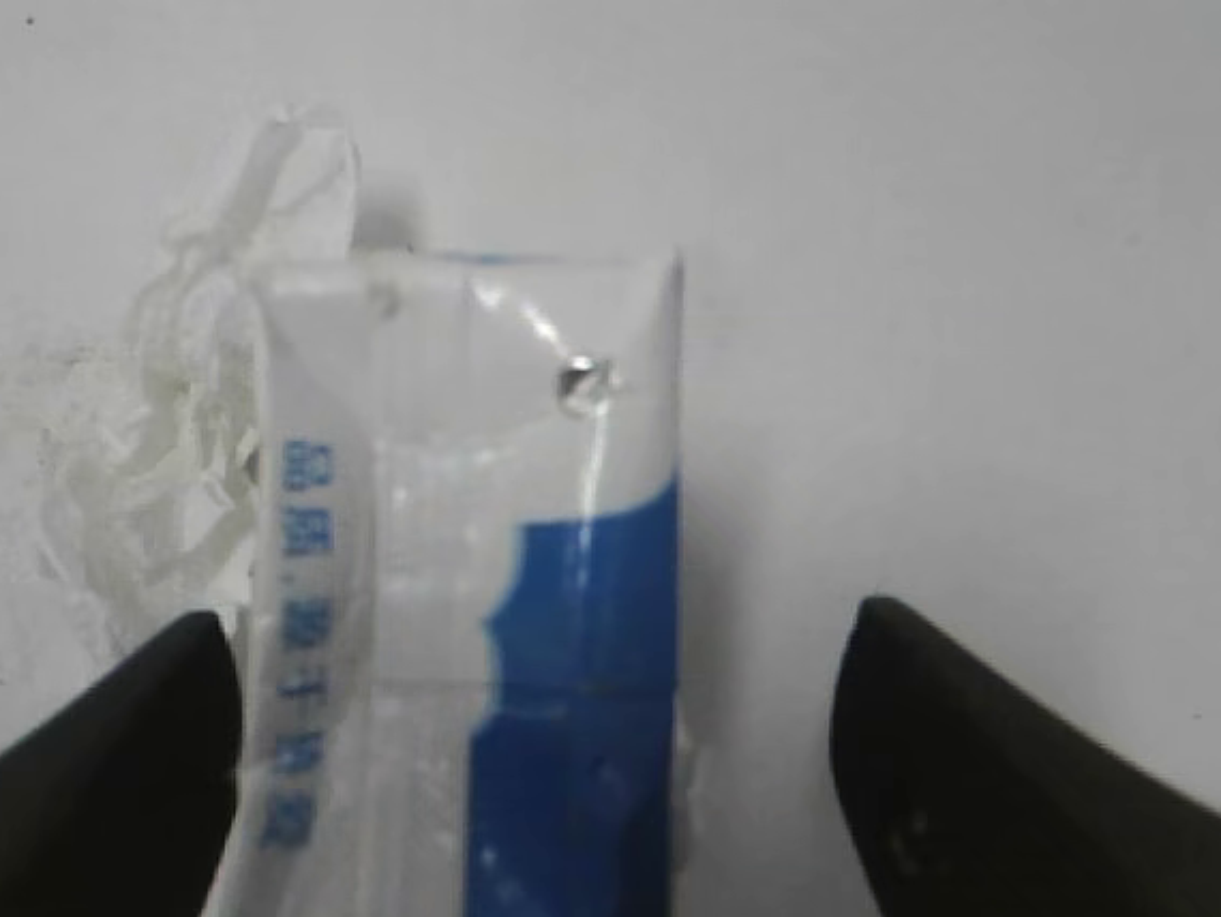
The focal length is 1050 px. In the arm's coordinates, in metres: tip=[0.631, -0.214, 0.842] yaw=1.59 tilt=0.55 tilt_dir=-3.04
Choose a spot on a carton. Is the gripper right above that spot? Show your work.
Carton: pixel (474, 667)
Where the gripper would land: (545, 695)
Gap right in the picture ≈ -0.004 m
Gap up in the picture ≈ 0.006 m
Picture right, in the arm's axes = (cos(yaw), sin(yaw)) = (cos(1.59), sin(1.59)) = (-0.019, 1.000)
Picture up, in the arm's axes = (-sin(yaw), cos(yaw)) = (-1.000, -0.019)
Move = gap right * picture right + gap up * picture up = -0.004 * (-0.019, 1.000) + 0.006 * (-1.000, -0.019) = (-0.006, -0.004) m
Goal = tip + move = (0.631, -0.214) + (-0.006, -0.004) = (0.625, -0.218) m
Distance to move = sqrt((-0.006)^2 + (-0.004)^2) = 0.007 m
Lined up (within 0.02 m)? 0.007 < 0.02, so yes
